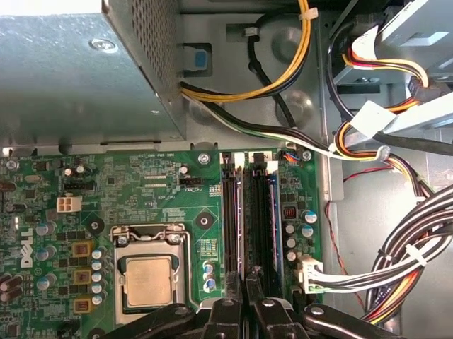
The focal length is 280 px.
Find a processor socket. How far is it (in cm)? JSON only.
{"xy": [147, 279], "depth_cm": 18.6}
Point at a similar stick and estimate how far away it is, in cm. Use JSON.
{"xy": [272, 212], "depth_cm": 17.9}
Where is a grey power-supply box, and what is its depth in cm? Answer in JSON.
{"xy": [71, 70], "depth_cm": 8.4}
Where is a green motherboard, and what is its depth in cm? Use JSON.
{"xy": [163, 198], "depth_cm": 19.6}
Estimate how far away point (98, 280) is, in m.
0.185
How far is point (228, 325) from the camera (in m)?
0.087
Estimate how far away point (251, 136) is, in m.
0.209
